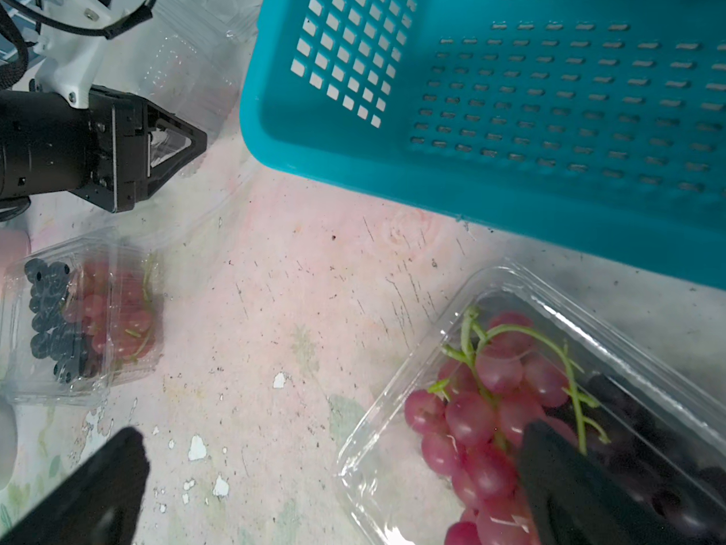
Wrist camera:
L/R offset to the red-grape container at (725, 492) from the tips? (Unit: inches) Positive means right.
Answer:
5.4
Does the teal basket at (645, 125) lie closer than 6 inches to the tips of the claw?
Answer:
No.
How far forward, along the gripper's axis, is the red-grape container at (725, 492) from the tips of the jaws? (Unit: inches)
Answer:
0.7
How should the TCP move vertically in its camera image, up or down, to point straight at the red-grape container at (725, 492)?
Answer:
down
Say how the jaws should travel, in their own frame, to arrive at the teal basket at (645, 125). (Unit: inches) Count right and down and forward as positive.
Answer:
(6.3, -1.5, 5.2)
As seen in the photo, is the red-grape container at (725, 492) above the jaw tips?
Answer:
No.
